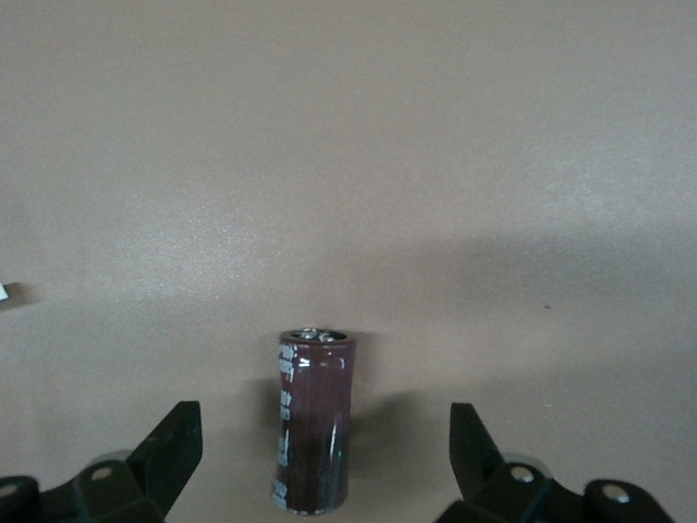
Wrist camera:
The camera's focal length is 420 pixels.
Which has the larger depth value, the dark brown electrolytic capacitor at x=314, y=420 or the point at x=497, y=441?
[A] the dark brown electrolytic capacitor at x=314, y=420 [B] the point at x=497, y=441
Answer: B
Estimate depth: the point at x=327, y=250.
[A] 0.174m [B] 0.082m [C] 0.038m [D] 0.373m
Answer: A
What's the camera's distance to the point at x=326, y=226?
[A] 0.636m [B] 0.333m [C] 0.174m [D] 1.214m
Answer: C
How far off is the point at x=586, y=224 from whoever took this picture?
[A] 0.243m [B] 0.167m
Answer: B
